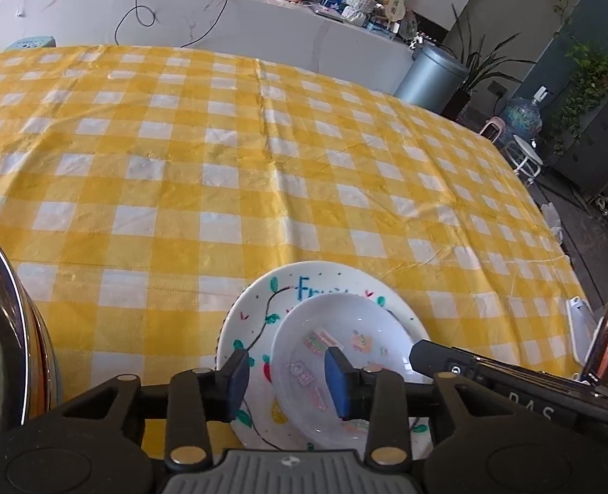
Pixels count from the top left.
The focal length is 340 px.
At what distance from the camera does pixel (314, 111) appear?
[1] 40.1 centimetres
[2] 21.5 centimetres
[1]
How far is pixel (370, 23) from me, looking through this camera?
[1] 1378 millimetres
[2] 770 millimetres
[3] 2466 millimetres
[1]
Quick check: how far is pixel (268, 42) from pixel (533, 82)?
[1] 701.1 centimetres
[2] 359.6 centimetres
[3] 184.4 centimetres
[3]
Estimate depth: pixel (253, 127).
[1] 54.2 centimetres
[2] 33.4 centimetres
[2]
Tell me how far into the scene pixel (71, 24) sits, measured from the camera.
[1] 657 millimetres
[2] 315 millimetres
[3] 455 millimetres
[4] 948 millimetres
[4]
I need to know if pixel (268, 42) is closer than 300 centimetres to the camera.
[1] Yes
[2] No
[1]
